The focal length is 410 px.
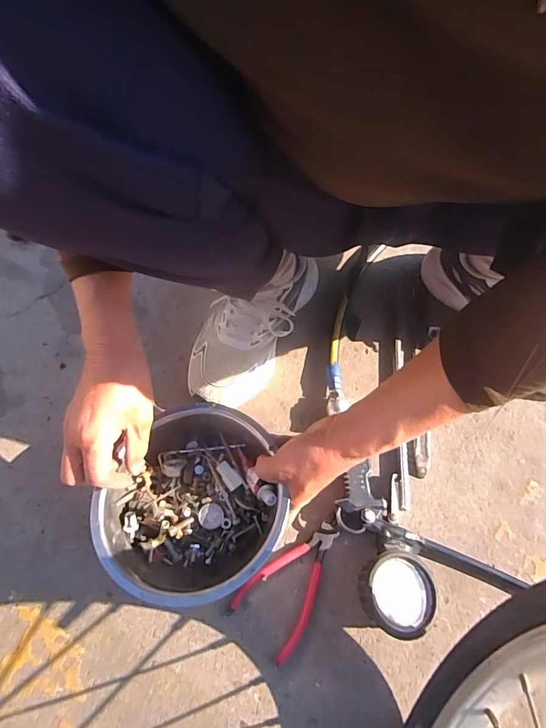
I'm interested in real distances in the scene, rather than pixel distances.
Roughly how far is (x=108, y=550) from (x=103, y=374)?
0.527ft

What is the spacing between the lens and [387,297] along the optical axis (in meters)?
0.583

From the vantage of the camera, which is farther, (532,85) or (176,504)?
(176,504)

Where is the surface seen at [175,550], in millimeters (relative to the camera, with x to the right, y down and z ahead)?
(-100, 191, 417)

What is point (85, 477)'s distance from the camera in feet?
1.171

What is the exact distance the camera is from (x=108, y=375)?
1.155ft

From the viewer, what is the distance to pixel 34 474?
1.588 ft

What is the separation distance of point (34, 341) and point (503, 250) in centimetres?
56.8

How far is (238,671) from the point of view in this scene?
1.287 ft

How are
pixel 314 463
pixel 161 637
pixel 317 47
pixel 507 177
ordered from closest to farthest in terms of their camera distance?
pixel 317 47 < pixel 507 177 < pixel 314 463 < pixel 161 637

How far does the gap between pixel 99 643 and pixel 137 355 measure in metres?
0.292

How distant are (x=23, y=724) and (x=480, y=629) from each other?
418mm

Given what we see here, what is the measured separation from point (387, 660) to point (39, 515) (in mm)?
400

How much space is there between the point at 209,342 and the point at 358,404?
21.8 cm

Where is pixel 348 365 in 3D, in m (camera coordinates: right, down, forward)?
(0.100, 0.002, 0.543)

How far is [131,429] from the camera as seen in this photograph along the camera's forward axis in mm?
368

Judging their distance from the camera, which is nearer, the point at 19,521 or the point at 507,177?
the point at 507,177

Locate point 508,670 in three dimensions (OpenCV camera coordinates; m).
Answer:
(0.174, 0.227, 0.301)

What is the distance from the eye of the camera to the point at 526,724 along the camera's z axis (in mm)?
371

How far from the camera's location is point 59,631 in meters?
0.408

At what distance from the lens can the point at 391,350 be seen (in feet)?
1.778

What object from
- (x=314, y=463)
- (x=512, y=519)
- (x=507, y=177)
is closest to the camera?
(x=507, y=177)

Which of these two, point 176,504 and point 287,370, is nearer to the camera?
point 176,504
